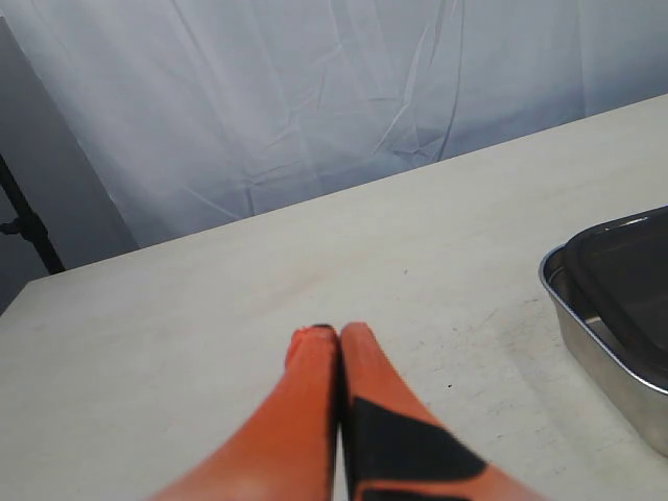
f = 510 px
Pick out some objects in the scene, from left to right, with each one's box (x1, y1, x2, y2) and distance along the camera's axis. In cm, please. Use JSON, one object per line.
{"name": "white plastic curtain", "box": [0, 0, 668, 245], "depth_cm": 70.3}
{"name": "black metal stand", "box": [0, 154, 65, 275], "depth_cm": 72.2}
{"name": "silver metal pan", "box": [540, 247, 668, 456], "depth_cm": 26.9}
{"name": "black tray", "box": [565, 207, 668, 373], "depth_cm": 33.6}

